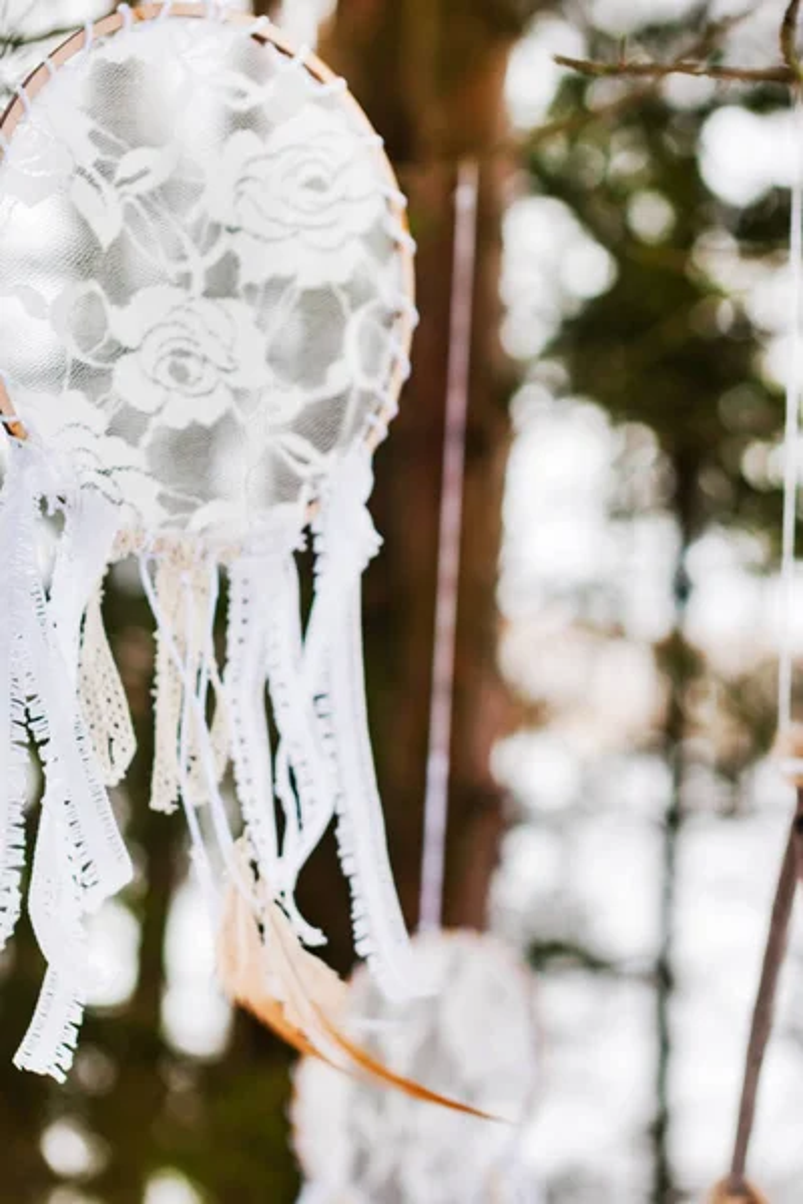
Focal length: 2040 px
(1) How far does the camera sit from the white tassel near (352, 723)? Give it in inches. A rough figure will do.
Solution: Maybe 36in.
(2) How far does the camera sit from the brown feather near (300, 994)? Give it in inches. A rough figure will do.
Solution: Maybe 36in.
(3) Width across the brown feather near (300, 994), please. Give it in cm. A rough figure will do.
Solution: About 4cm.
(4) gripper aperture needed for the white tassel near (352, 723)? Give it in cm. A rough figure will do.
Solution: That'd be about 2cm.
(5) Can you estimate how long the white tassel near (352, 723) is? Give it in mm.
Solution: Looks like 240mm.
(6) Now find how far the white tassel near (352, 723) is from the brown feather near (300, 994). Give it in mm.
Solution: Best guess: 122mm.
